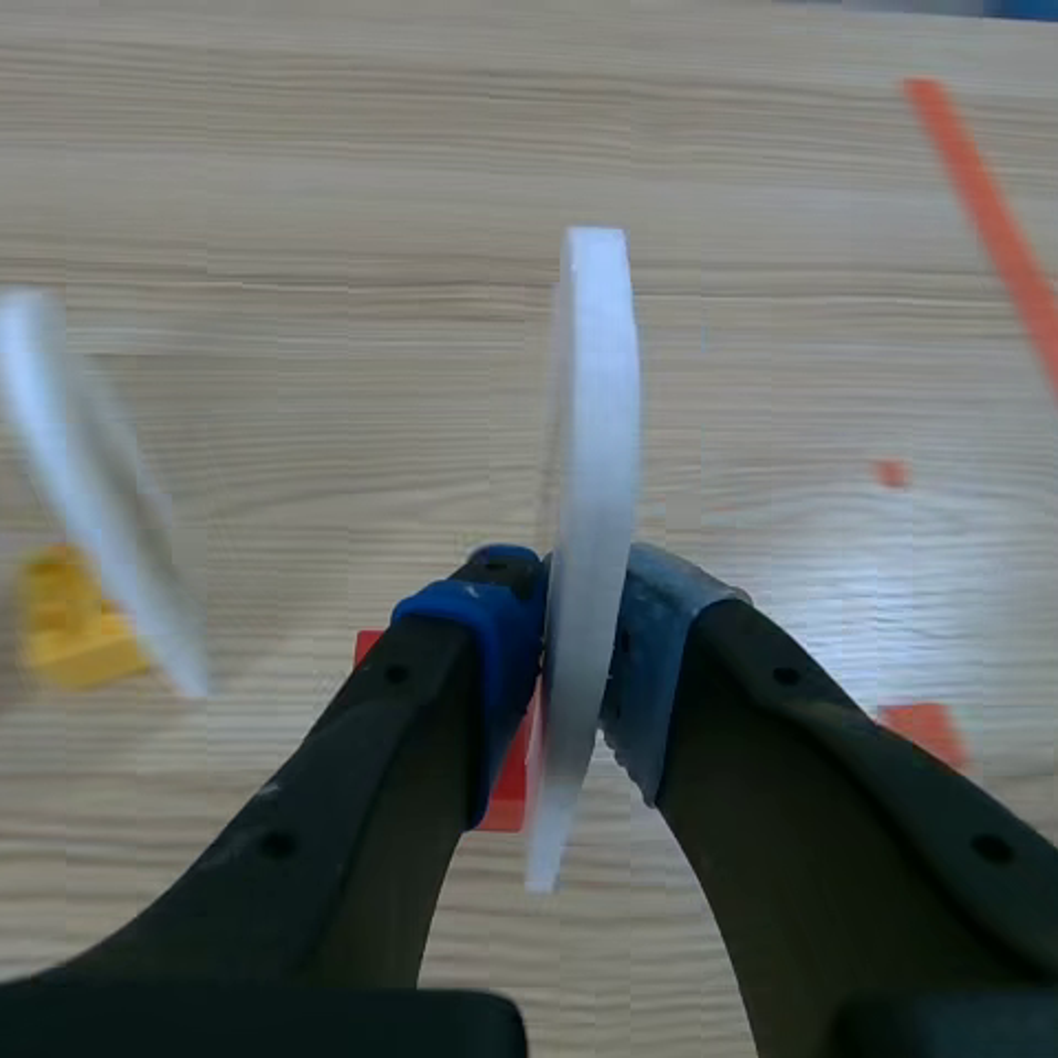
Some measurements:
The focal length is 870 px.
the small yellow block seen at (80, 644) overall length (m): 0.035
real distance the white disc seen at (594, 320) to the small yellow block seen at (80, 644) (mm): 164
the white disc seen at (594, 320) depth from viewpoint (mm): 107
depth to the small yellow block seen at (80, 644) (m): 0.212
